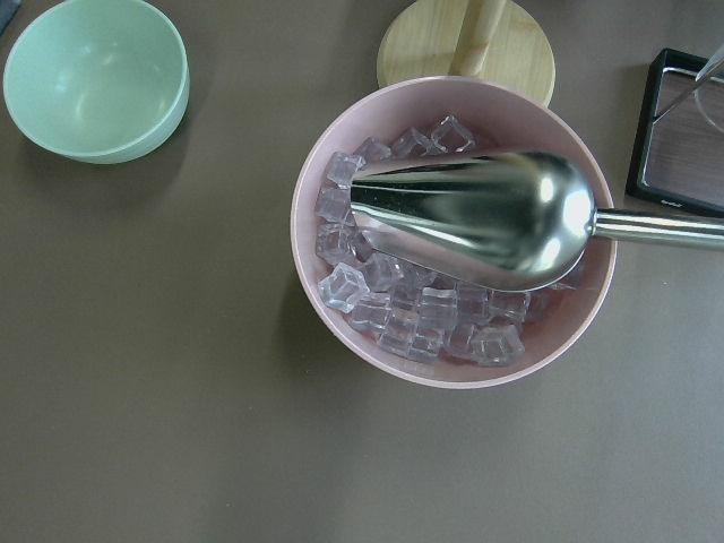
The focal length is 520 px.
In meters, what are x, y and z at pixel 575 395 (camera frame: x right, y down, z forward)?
(0.158, 0.094, 0.390)

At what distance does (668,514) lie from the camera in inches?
14.67

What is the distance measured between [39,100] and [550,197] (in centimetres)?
38.0

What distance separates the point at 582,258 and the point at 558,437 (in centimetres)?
13.8

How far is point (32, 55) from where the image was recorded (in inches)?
15.56

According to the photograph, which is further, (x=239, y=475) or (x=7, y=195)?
(x=7, y=195)

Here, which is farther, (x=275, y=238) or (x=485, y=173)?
(x=275, y=238)

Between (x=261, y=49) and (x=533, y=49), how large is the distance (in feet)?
0.756

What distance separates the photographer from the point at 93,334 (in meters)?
0.395

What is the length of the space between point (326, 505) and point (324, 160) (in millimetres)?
240

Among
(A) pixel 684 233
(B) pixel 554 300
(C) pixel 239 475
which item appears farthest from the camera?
(C) pixel 239 475

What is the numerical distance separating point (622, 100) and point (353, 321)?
30.7 centimetres

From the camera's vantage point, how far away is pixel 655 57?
0.456 meters

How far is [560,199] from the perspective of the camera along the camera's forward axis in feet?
0.978

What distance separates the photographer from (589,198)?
30.9 centimetres

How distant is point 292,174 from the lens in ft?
1.398

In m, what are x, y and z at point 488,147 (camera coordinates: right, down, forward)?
(0.089, -0.088, 0.375)

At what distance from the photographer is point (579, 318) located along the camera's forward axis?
0.311 meters

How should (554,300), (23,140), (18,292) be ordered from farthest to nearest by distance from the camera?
(23,140), (18,292), (554,300)

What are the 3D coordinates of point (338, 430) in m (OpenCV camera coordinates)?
(-0.018, 0.118, 0.383)

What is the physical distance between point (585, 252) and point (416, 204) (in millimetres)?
117

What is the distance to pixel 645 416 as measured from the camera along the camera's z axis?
38.7 cm

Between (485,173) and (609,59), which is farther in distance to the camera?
(609,59)
